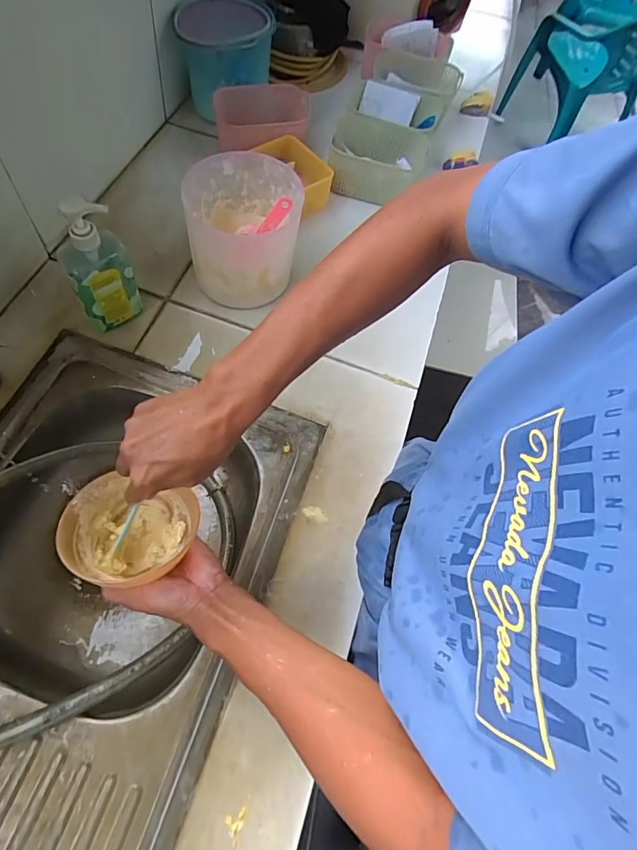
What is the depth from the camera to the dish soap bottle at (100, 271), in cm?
57.2
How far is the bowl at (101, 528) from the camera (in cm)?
46.2
